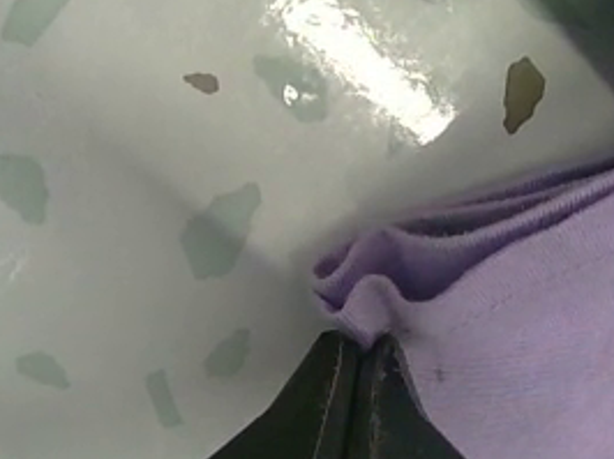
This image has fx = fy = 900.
Seen from the camera, the surface at (568, 252) lies at a depth of 141 millimeters.
The estimated distance from the surface at (331, 227) to the surface at (190, 28) is 39 millimeters.
In the real scene, the surface at (550, 432) and the surface at (35, 84) are separated by 103 millimeters, point to point.
The surface at (550, 432) lies at roughly 158 millimeters from the camera.
In this image, the depth of the surface at (225, 227) is roughly 146 millimeters.
Looking through the camera, the surface at (35, 84) is about 136 millimeters away.
The distance from the camera to the surface at (331, 227) comes out to 149 millimeters.
The direct distance between the surface at (225, 227) and the surface at (568, 252) works out to 55 millimeters.
